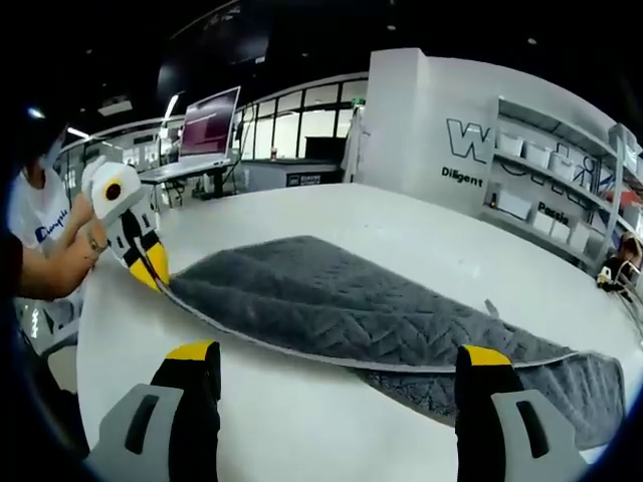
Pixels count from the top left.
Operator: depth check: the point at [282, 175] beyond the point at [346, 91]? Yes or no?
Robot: no
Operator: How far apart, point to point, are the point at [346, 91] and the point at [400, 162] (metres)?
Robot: Best guess: 2.0m.
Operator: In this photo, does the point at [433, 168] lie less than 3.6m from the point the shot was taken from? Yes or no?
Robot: yes
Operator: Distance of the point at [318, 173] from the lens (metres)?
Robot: Estimated at 2.5m.
